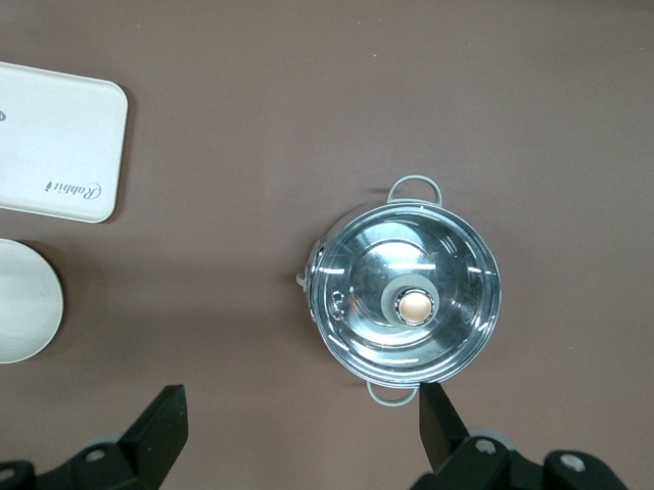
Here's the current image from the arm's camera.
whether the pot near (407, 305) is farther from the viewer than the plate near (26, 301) No
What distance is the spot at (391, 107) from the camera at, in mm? Maybe 614 millimetres.
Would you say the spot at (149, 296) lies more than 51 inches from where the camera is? No
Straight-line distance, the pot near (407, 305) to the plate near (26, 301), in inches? Somewhere around 23.8 inches.
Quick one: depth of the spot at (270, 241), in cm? Its depth is about 63.0 centimetres.
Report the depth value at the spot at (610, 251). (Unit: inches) 24.9 inches.
